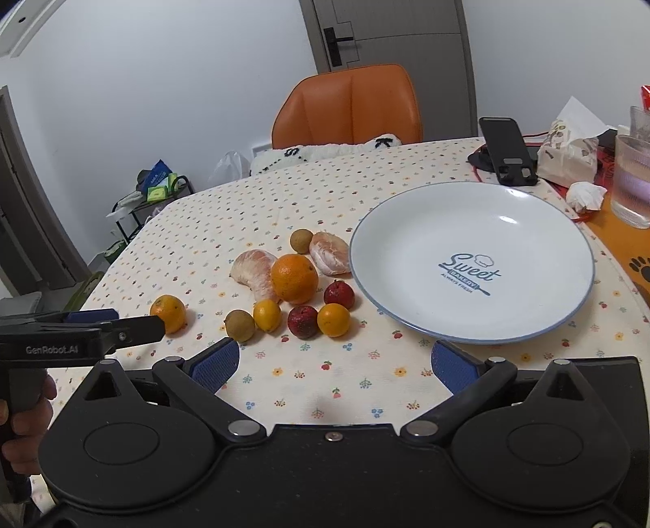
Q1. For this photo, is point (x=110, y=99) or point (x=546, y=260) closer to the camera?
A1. point (x=546, y=260)

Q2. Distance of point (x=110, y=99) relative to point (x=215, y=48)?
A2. 86.6 centimetres

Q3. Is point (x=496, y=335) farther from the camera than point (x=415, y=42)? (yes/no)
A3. no

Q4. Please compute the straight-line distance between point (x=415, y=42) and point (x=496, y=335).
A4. 174.3 centimetres

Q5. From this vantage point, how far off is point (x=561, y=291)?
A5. 17.9 centimetres

